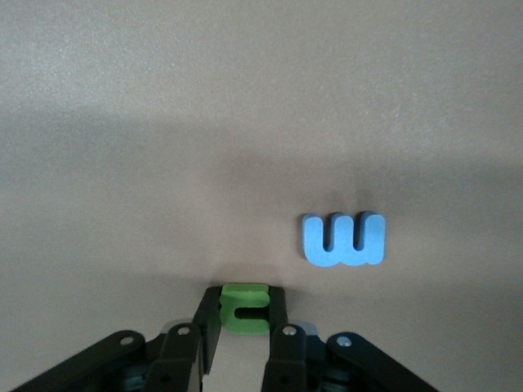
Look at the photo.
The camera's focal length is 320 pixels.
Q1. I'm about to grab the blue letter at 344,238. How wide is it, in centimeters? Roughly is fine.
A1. 2 cm.

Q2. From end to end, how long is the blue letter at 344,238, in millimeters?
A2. 37 mm.

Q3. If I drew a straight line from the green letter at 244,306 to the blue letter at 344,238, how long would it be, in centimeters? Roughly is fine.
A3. 6 cm.

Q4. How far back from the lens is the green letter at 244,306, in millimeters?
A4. 150 mm.

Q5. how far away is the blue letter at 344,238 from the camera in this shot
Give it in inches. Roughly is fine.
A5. 6 in.

